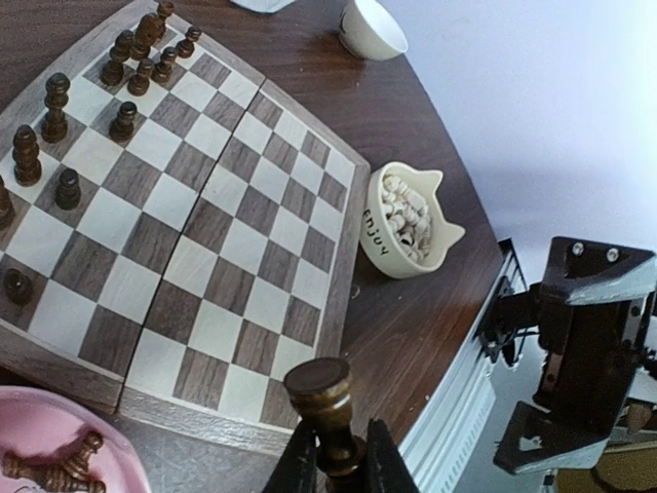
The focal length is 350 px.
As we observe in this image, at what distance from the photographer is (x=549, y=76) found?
52.1 centimetres

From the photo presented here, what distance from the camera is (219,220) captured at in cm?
21.8

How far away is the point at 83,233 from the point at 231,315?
4.04 inches

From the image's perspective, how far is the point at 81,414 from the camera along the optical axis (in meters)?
0.117

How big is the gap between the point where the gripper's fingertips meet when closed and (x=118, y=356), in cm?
13.1

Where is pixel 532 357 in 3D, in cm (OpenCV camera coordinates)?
(42.2, 22.1, 65.1)

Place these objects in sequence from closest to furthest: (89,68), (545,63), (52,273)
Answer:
(52,273), (89,68), (545,63)

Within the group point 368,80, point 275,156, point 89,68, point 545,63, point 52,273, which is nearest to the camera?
point 52,273

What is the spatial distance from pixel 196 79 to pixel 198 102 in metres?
0.023

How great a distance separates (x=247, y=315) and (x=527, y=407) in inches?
7.48

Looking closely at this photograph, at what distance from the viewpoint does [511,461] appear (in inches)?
5.09

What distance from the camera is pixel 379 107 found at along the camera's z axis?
1.514ft

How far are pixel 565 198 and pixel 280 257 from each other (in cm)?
62.7

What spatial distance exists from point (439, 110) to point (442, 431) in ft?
2.055

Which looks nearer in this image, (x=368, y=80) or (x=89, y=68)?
(x=89, y=68)

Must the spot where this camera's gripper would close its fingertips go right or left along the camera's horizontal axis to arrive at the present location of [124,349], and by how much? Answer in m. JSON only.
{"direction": "left", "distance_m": 0.115}

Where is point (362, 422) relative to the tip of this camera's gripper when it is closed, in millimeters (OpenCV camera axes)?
(21, 97, 194)

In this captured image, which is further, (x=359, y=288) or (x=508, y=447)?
(x=359, y=288)

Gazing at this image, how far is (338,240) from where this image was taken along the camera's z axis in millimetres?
292

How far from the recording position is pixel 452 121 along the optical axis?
679 millimetres

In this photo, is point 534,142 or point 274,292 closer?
point 274,292

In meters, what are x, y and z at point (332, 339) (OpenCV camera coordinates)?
(-0.005, 0.063, 0.259)

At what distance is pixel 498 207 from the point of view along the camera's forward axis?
694mm

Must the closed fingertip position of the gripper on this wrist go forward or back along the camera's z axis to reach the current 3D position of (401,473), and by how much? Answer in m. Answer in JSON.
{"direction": "back", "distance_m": 0.029}

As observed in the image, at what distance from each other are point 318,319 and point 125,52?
230mm

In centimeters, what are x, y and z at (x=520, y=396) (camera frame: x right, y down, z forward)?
(34.8, 26.8, 56.0)

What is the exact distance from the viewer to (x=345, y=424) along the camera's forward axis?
0.082 meters
